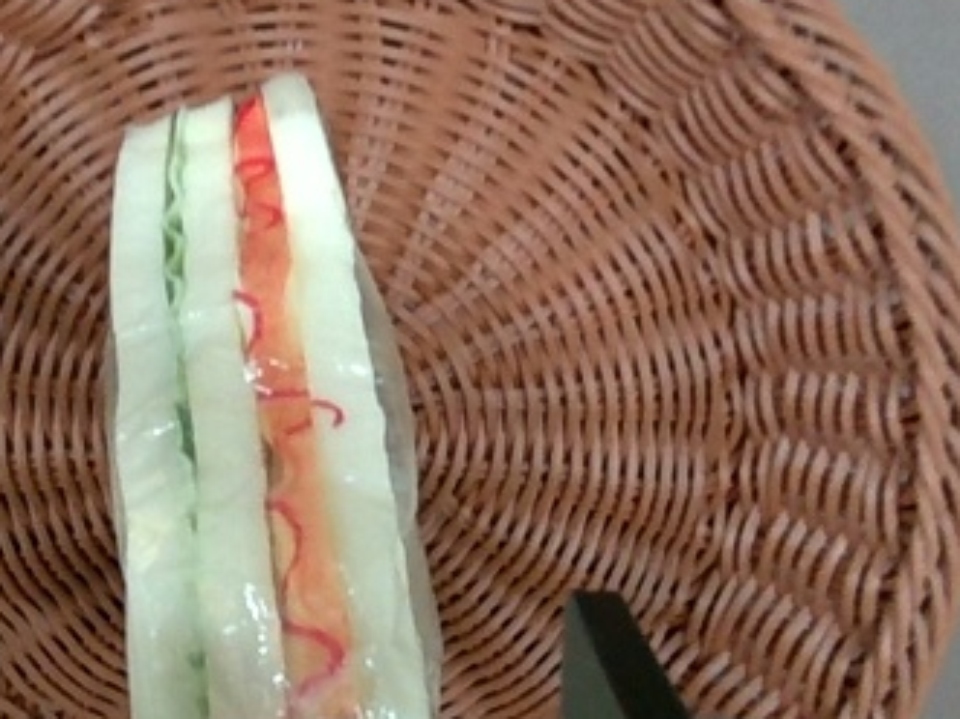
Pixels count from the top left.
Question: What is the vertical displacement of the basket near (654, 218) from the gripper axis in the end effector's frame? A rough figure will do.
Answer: 0.04 metres up

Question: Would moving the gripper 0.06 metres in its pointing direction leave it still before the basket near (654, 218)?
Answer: yes

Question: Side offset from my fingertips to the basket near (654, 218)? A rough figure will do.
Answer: 0.10 metres to the right

